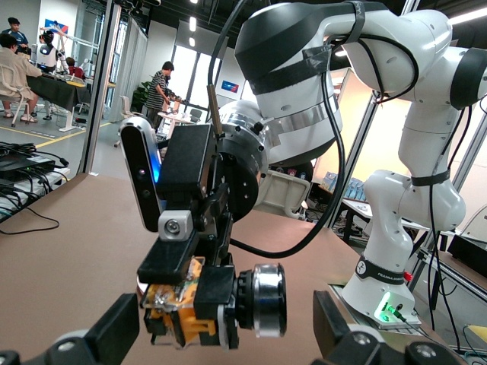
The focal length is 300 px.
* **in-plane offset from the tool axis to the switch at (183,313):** 0.023 m left and 0.006 m down
